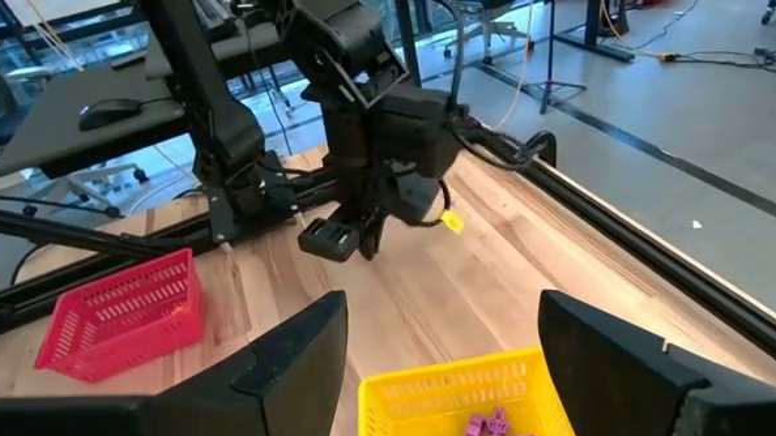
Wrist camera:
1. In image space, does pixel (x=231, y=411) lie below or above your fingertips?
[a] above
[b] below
[b]
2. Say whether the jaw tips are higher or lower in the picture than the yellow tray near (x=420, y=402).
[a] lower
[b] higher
[b]
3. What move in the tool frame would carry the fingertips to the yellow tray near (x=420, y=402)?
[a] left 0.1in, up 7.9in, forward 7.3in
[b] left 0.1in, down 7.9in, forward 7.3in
[b]
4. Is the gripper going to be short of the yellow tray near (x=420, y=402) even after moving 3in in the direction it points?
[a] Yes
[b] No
[a]
